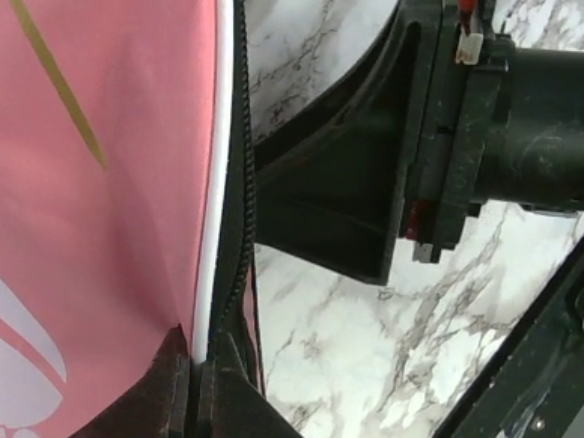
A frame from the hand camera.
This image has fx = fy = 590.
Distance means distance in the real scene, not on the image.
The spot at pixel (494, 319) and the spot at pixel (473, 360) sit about 34mm from each other.
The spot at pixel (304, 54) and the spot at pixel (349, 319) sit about 155mm from each other.
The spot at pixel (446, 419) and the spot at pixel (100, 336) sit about 315mm from each other.
